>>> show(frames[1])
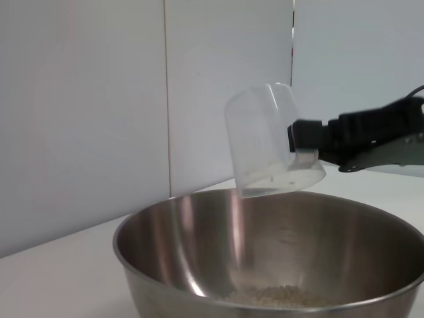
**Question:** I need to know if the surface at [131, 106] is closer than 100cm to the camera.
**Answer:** Yes

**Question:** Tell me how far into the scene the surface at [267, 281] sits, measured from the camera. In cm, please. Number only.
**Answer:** 38.4

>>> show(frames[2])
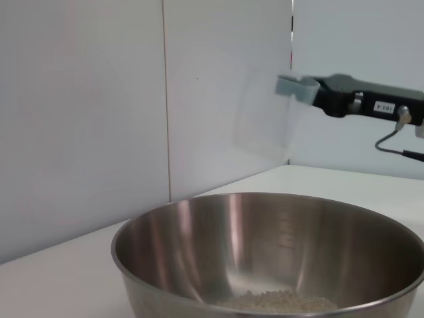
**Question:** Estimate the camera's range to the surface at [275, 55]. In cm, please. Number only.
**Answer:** 86.7

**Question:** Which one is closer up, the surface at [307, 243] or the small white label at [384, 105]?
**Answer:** surface at [307, 243]

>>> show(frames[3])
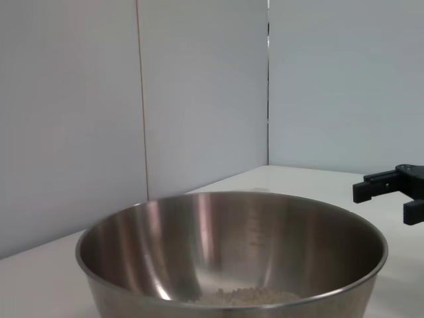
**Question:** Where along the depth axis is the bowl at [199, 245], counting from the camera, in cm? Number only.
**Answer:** 39.9

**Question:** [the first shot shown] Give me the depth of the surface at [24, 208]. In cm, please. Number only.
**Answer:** 48.8

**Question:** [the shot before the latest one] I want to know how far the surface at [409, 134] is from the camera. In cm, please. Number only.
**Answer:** 78.4

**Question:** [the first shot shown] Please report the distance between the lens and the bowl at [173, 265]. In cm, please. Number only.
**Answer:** 35.6

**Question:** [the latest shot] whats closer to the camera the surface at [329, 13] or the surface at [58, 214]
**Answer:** surface at [58, 214]

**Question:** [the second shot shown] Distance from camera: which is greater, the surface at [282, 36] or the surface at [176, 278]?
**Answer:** surface at [282, 36]

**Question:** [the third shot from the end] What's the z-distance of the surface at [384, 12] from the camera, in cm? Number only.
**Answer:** 77.7

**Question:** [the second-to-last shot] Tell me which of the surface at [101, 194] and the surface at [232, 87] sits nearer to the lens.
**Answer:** surface at [101, 194]

